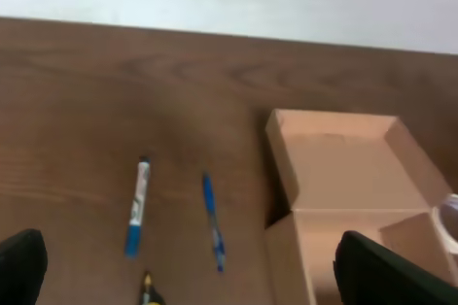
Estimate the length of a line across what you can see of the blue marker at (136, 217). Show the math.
True size ≈ 14.1 cm
Endpoints: (130, 257), (145, 158)
Apparent size = √((145 − 130)² + (257 − 158)²) = 100 px
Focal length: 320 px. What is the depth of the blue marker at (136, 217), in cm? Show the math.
Distance from the camera = focal length × true size / apparent size = 320 × 14.1 / 100 = 45.1 cm
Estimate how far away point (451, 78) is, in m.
0.68
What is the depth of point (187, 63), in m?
0.60
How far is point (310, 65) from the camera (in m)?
0.64
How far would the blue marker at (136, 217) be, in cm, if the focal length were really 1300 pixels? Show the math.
Distance from the camera = focal length × true size / apparent size = 1300 × 14.1 / 100 = 183.3 cm
